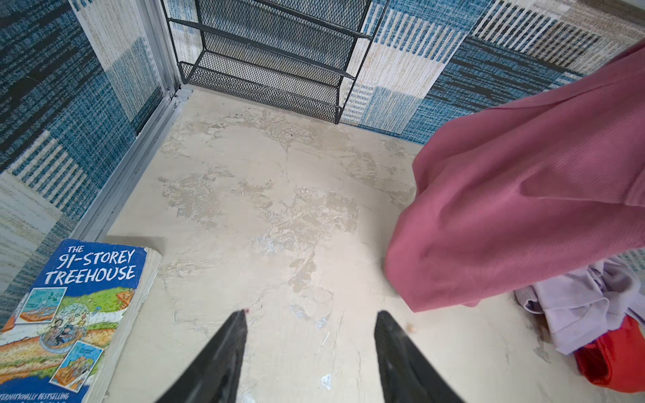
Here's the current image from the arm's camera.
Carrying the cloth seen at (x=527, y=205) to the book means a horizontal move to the left in the frame.
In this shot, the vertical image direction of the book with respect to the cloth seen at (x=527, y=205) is down.
